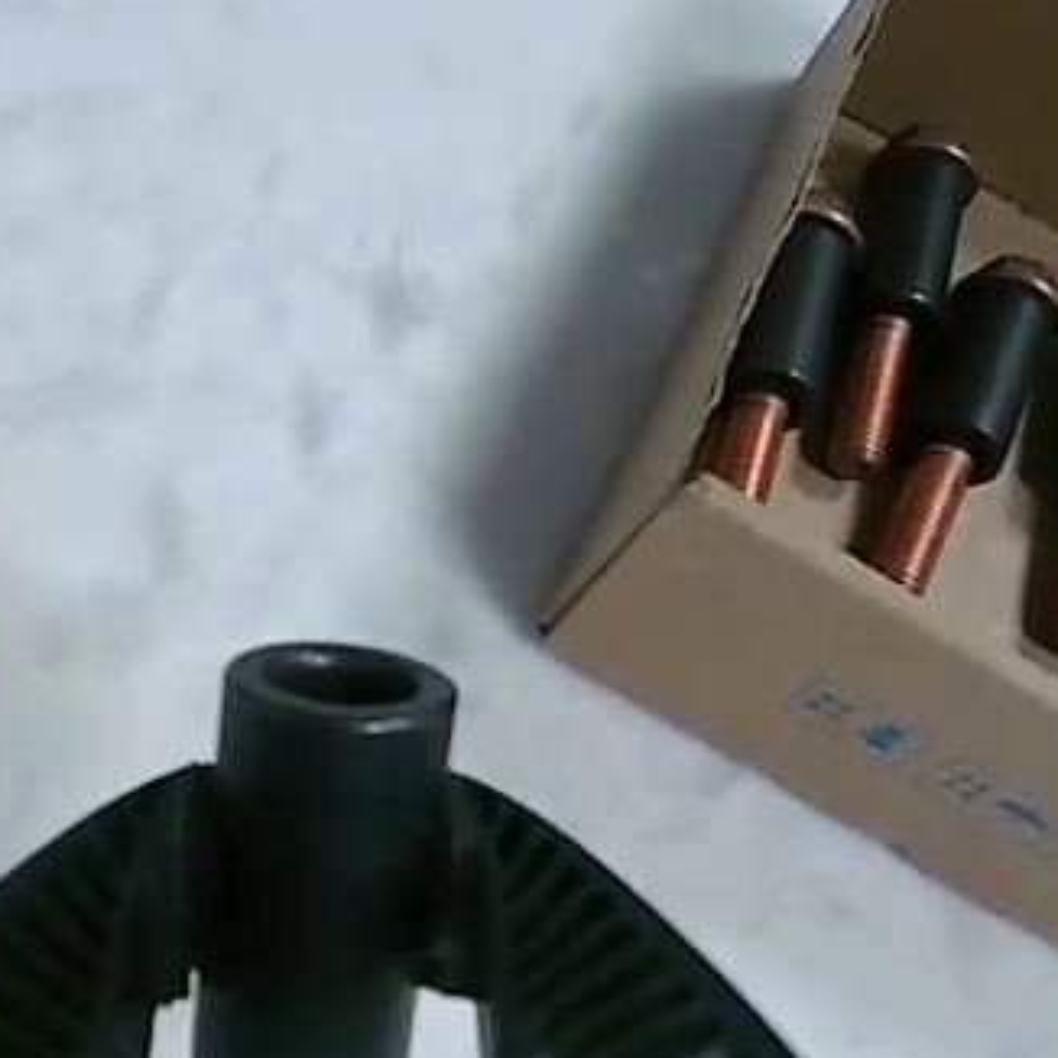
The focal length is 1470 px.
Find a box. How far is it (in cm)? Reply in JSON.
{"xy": [861, 663], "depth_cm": 19.0}
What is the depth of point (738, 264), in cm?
24.1
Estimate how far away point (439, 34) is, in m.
0.285
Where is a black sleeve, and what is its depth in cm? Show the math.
Location: (329, 871)
Opposite edges: (214, 878), (444, 891)
Span in the image = sqrt((444 - 214)^2 + (891 - 878)^2) = 230 px
True span ≈ 2.0 cm
Distance = focal length * true span / span in the image = 1470 * 2.0 / 230 = 12.8 cm
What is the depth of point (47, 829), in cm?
20.5
